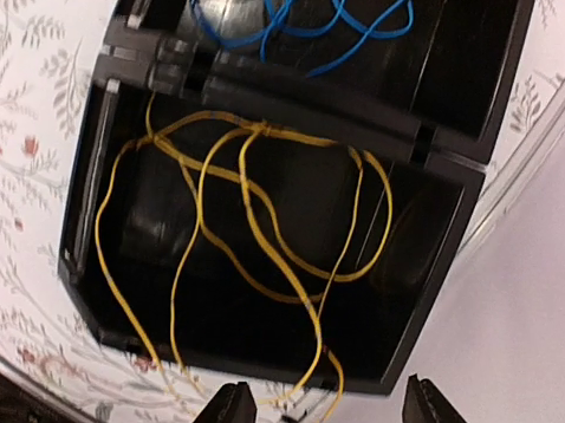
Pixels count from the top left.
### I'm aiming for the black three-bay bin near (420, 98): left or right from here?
That's right.

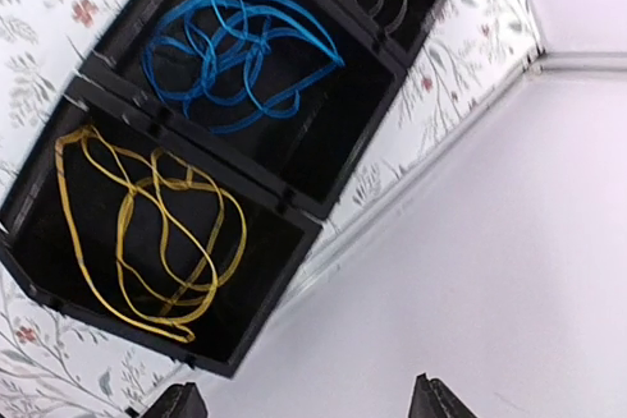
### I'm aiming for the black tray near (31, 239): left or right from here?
That's left.

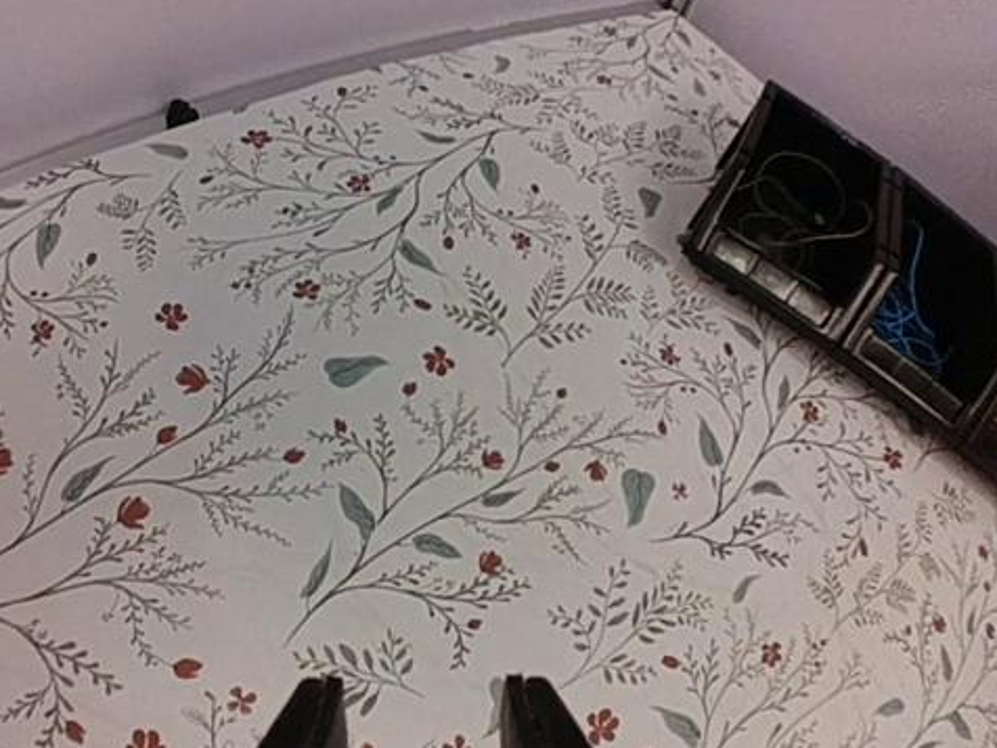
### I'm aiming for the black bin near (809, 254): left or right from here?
That's right.

